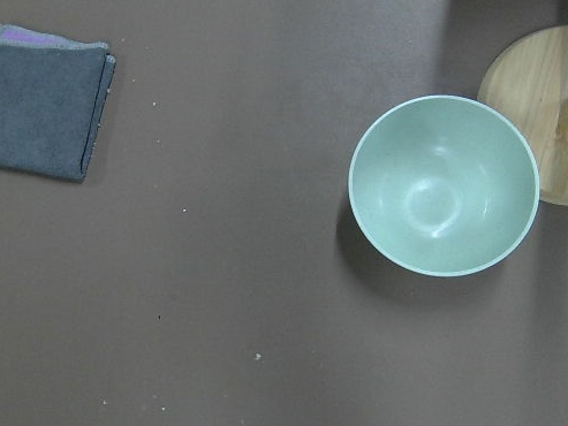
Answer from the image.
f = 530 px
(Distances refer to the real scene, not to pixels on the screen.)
Operator: Measure the spot at <395, 89> to the spot at <464, 51>, straight line. Reply in plain English.
Robot: 6.7 cm or so.
Operator: Tell me how far into the scene the spot at <204, 123> sits, measured from the camera. Reply in plain English.
Robot: Approximately 47.1 cm.
Operator: The spot at <483, 32> is how far from the spot at <410, 75>? Reply in plain English.
Robot: They're about 7.2 cm apart.
Operator: What's the camera depth reading for the spot at <520, 7>? Reply in plain English.
Robot: Around 46.1 cm.
Operator: Estimate the distance from the camera to the spot at <479, 177>. Reply in plain English.
Robot: Approximately 41.8 cm.
Operator: What depth would a depth sensor at the camera report for the spot at <395, 89>? Reply in plain English.
Robot: It's 45.9 cm away.
